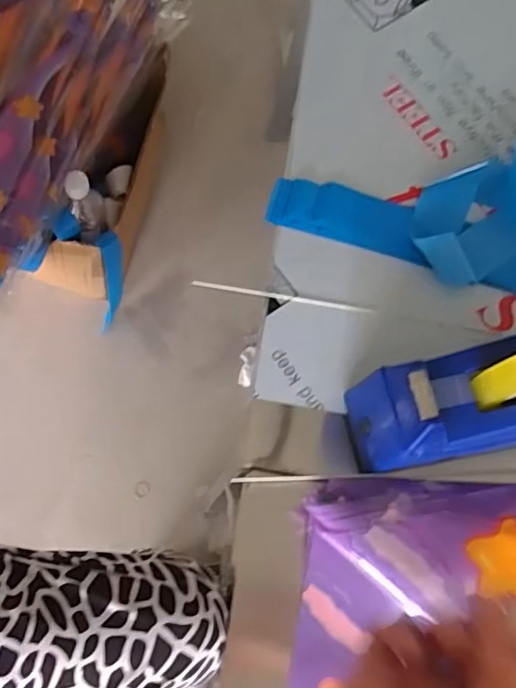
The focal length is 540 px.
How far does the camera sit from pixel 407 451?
1.279 feet

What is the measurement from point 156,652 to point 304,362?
260mm

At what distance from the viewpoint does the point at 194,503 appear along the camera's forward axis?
0.848 m

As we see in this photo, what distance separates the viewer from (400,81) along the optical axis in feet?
1.992

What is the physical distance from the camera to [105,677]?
308 mm

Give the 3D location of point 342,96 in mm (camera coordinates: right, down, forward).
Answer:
(64, -212, 591)

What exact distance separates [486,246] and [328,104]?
19.2cm

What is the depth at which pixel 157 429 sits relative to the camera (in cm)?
90.7

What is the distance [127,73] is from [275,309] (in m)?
0.596

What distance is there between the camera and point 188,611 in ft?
1.116

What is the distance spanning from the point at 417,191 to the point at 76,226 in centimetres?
47.5

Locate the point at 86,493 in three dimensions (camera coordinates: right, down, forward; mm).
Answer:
(-291, 253, 837)

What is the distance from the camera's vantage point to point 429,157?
58.5 cm

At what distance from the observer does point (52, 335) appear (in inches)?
35.80

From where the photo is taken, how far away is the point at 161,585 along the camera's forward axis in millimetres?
348

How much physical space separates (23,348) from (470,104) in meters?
0.686

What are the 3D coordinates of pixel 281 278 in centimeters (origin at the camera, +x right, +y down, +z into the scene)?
(1.2, -4.6, 50.1)

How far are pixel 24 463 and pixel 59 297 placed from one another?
28.9 centimetres
